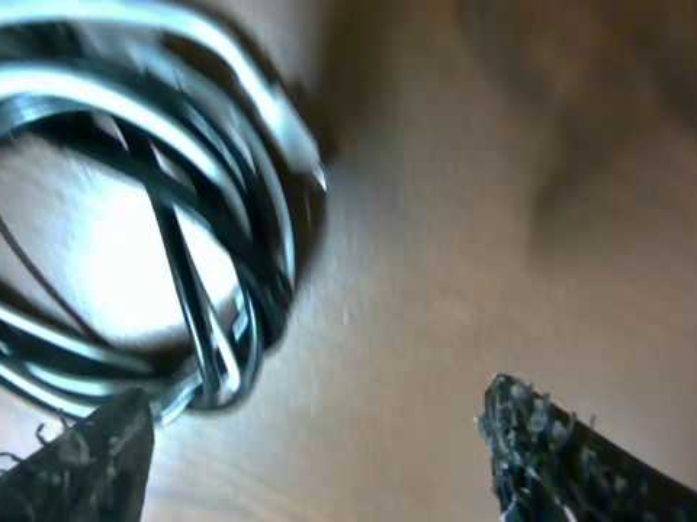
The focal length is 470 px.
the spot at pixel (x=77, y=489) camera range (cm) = 7.0
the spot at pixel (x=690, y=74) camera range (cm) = 10.4
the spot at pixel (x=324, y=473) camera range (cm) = 17.5
